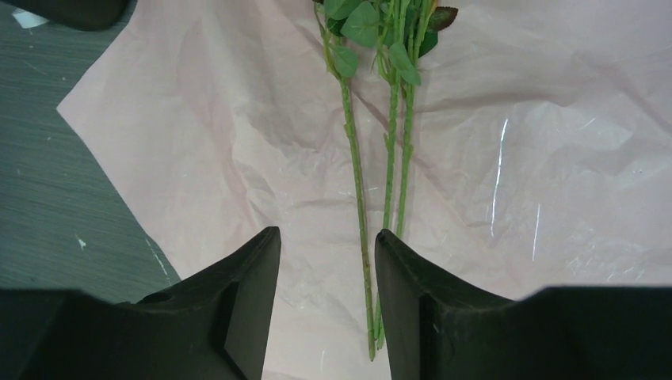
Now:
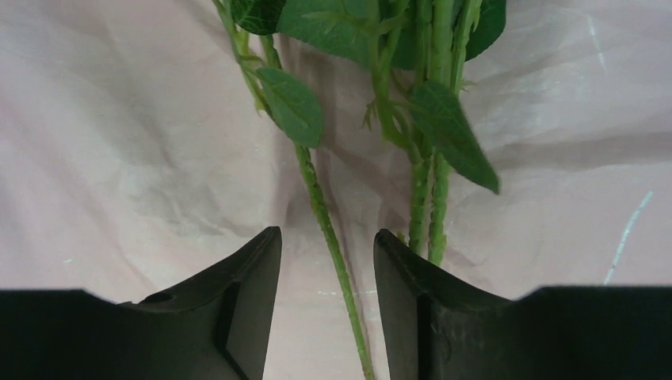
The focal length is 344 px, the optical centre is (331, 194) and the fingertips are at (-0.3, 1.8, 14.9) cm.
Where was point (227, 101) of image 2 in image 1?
[310, 73]
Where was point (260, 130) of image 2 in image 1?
[324, 88]
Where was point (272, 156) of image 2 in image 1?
[328, 102]
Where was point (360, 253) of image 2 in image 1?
[367, 160]
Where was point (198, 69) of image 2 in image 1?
[299, 58]
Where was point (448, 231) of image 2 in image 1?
[415, 145]
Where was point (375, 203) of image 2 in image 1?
[377, 126]
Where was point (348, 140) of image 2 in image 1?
[366, 95]
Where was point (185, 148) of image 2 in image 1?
[284, 97]
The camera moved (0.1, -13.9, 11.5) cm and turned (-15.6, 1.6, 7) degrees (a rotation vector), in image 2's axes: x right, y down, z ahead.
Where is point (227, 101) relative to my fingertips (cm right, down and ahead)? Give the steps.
Same point in image 1: (310, 73)
Lens distortion: small
With the camera's turn undone = (310, 73) rotated by (15.6, -1.6, -7) degrees = (273, -42)
Shift in y = -42 − 101 = -143 px
Pixels from centre = -42 − 194 = -236 px
Depth = (focal length × move down − pixels from centre × move ahead) ÷ shift = (344 × (-13.9) − (-236) × 11.5) ÷ (-143) = (-4781.6 − (-2714)) ÷ (-143) = -2067.6 ÷ (-143) = 14.5 cm
Right of the camera = (x − centre x) × depth ÷ focal length = (227 − 331) × 14.5 ÷ 344 = -4.4 cm
Down from the camera = (y − centre y) × depth ÷ focal length = (101 − 194) × 14.5 ÷ 344 = -3.9 cm
From the fingertips = (right, down, depth) − fingertips = (-4.4, -3.9, 14.5) − (-0.3, 1.8, 14.9) = (-4.1, -5.7, -0.4) cm
Between the fingers? no
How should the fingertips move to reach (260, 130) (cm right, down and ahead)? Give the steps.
Same point in image 1: (324, 88)
Lens distortion: small
With the camera's turn undone = (324, 88) rotated by (15.6, -1.6, -7) degrees = (292, -24)
Shift in y = -24 − 130 = -154 px
Pixels from centre = -24 − 194 = -218 px
Depth = (focal length × move down − pixels from centre × move ahead) ÷ shift = (344 × (-13.9) − (-218) × 11.5) ÷ (-154) = (-4781.6 − (-2507)) ÷ (-154) = -2274.6 ÷ (-154) = 14.8 cm
Right of the camera = (x − centre x) × depth ÷ focal length = (260 − 331) × 14.8 ÷ 344 = -3.1 cm
Down from the camera = (y − centre y) × depth ÷ focal length = (130 − 194) × 14.8 ÷ 344 = -2.8 cm
From the fingertips = (right, down, depth) − fingertips = (-3.1, -2.8, 14.8) − (-0.3, 1.8, 14.9) = (-2.8, -4.6, -0.1) cm
Between the fingers? no
